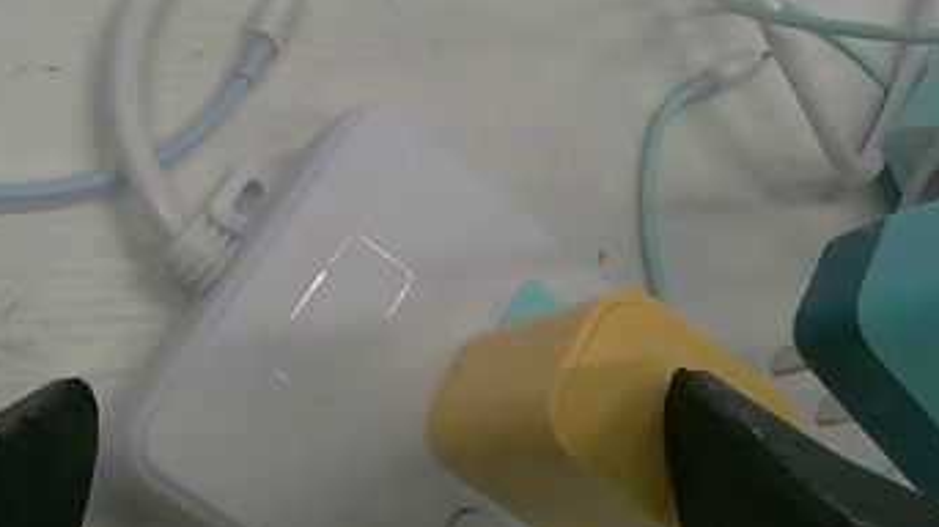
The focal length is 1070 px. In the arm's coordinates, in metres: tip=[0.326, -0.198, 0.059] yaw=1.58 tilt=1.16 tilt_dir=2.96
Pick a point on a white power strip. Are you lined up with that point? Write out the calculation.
White power strip: pixel (273, 432)
Spot straight below the gripper: (321, 416)
Offset right in the image ≈ -0.007 m
Offset up in the image ≈ -0.003 m
Image right, in the arm's axes = (cos(yaw), sin(yaw)) = (cos(1.58), sin(1.58)) = (-0.009, 1.000)
Image up, in the arm's axes = (-sin(yaw), cos(yaw)) = (-1.000, -0.009)
Move = offset right · image right + offset up · image up = -0.007 · (-0.009, 1.000) + (-0.003) · (-1.000, -0.009) = (0.003, -0.007) m
Target = tip + move = (0.326, -0.198) + (0.003, -0.007) = (0.329, -0.205) m
Distance to move = √(0.003² + (-0.007)²) = 0.008 m
Lined up (within 0.02 m)? 0.008 < 0.02, so yes
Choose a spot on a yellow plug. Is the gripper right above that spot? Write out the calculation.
Yellow plug: pixel (547, 404)
Spot straight below the gripper: (321, 416)
Offset right in the image ≈ 0.019 m
Offset up in the image ≈ -0.001 m
Image right, in the arm's axes = (cos(yaw), sin(yaw)) = (cos(1.58), sin(1.58)) = (-0.009, 1.000)
Image up, in the arm's axes = (-sin(yaw), cos(yaw)) = (-1.000, -0.009)
Move = offset right · image right + offset up · image up = 0.019 · (-0.009, 1.000) + (-0.001) · (-1.000, -0.009) = (0.001, 0.019) m
Target = tip + move = (0.326, -0.198) + (0.001, 0.019) = (0.327, -0.179) m
Distance to move = √(0.001² + 0.019²) = 0.019 m
Lined up (within 0.02 m)? 0.019 < 0.02, so yes
